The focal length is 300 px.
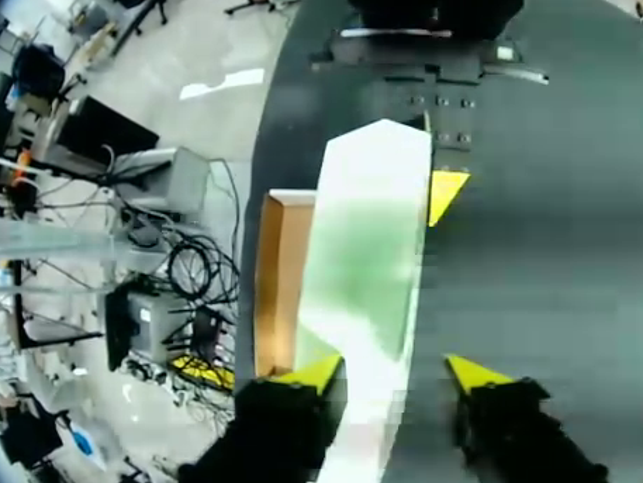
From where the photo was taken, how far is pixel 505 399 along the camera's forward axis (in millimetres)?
62

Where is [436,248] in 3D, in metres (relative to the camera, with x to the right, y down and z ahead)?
(0.114, 0.007, 0.278)

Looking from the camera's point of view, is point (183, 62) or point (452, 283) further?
point (183, 62)

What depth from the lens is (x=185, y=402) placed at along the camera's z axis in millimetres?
1213

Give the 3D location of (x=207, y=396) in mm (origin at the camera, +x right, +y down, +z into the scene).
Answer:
(-581, 712, 1195)

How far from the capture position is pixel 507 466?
0.040 metres

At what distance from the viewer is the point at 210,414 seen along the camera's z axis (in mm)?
1197

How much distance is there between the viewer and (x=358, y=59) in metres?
0.138

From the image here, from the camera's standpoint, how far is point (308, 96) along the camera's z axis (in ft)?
1.084

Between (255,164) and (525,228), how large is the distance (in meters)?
0.314

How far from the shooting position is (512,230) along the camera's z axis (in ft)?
0.846

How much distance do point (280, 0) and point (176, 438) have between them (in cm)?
246.1

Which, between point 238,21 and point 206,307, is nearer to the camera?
point 206,307

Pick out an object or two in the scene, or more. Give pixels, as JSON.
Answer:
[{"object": "white lid panel", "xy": [372, 251]}]

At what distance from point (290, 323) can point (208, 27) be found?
6.536 feet

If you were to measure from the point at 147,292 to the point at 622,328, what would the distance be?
1402 mm

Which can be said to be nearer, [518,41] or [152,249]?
[518,41]

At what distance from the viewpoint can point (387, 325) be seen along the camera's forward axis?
0.378ft
